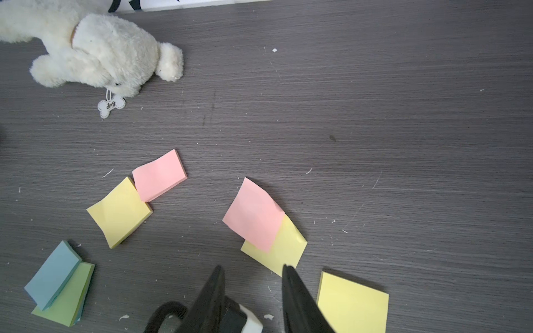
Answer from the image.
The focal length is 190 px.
Compared with the bone tag seen at <117, 102>, which side edge of the frame is the pink page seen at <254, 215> closer to, left or right? Return JSON.
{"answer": "right"}
Would sliding the pink page rightward in the image start closing the horizontal gap to the bone tag seen at <117, 102>? Return JSON.
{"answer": "no"}
